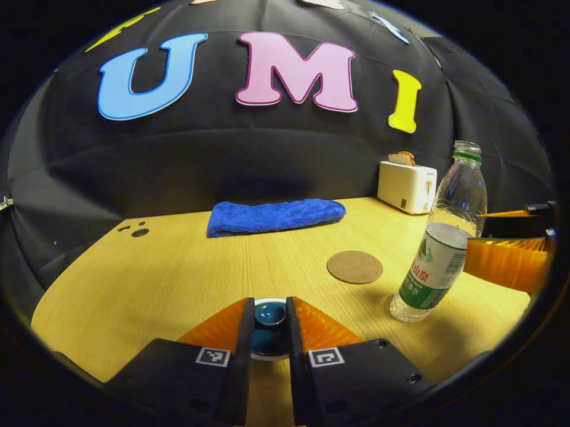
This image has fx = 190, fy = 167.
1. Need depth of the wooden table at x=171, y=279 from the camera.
0.26 m
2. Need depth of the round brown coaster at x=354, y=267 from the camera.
0.29 m
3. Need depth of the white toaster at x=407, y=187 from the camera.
0.52 m
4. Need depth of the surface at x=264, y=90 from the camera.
0.41 m
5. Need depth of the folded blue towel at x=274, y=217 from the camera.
0.51 m
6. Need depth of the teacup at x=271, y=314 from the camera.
0.12 m
